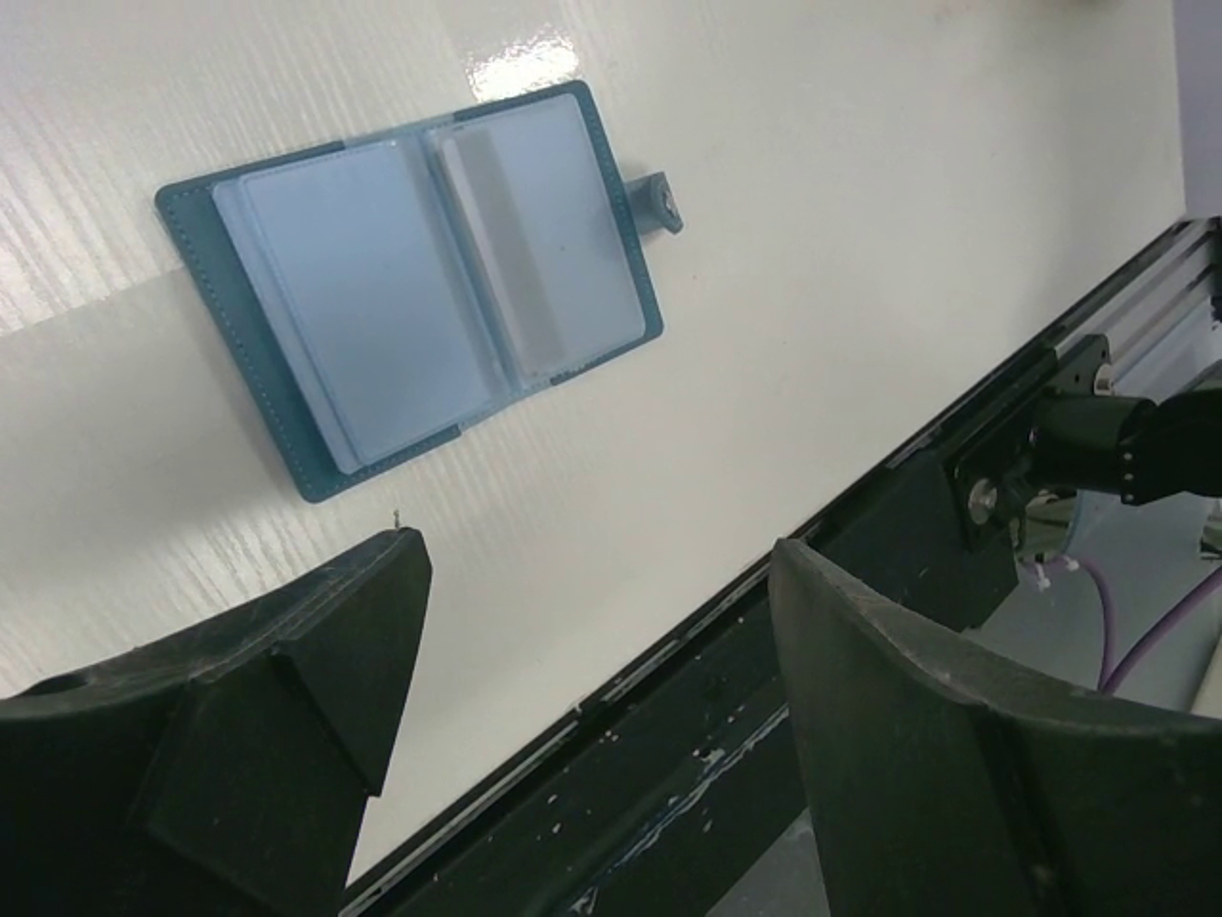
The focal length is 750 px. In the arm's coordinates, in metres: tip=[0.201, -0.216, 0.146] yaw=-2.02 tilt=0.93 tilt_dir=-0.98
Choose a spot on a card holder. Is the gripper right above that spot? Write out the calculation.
Card holder: at (409, 277)
Spot straight below the gripper: (395, 469)
Error right in the image ≈ 0.005 m
Error up in the image ≈ 0.066 m
Image right, in the arm's axes = (cos(yaw), sin(yaw)) = (cos(-2.02), sin(-2.02)) = (-0.434, -0.901)
Image up, in the arm's axes = (-sin(yaw), cos(yaw)) = (0.901, -0.434)
Move = error right · image right + error up · image up = 0.005 · (-0.434, -0.901) + 0.066 · (0.901, -0.434) = (0.057, -0.033) m
Goal = tip + move = (0.201, -0.216) + (0.057, -0.033) = (0.258, -0.249) m
Length of the move = √(0.057² + (-0.033)²) = 0.066 m
Lined up (within 0.02 m)? 0.066 ≥ 0.02, so no
